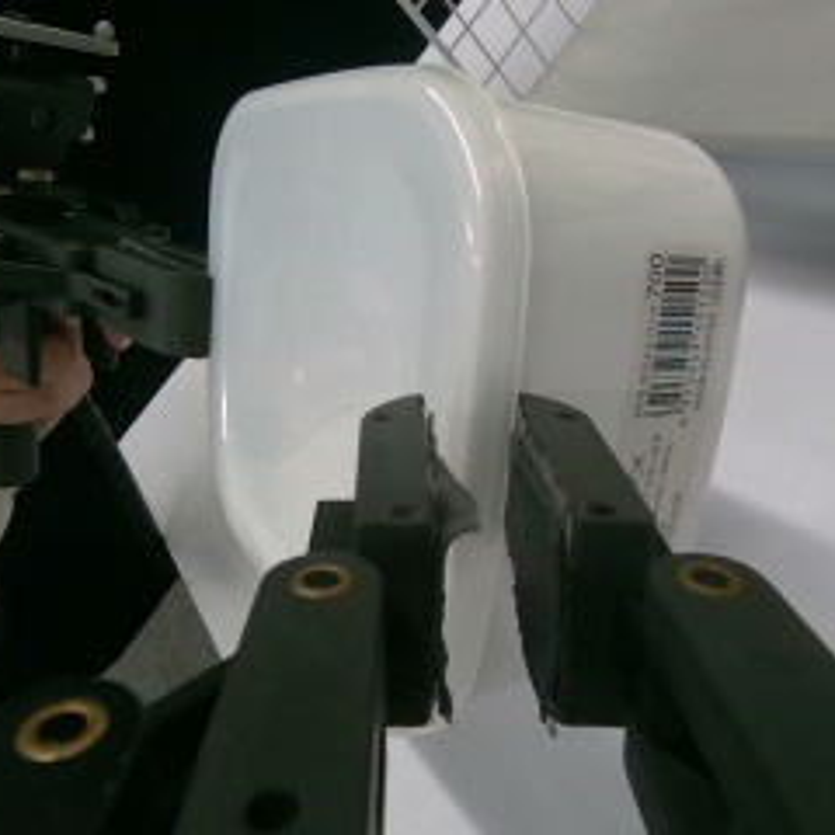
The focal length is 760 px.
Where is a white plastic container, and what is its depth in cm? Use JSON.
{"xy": [460, 241], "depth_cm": 10.0}
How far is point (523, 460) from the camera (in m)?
0.10
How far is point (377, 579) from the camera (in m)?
0.07
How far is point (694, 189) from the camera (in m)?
0.14
